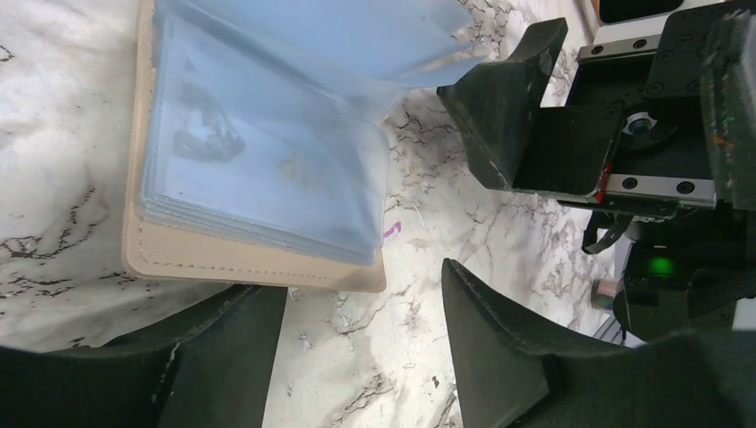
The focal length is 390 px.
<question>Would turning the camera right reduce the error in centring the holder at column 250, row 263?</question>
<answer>No.</answer>
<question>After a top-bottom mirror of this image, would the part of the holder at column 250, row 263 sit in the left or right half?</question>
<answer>Left.</answer>
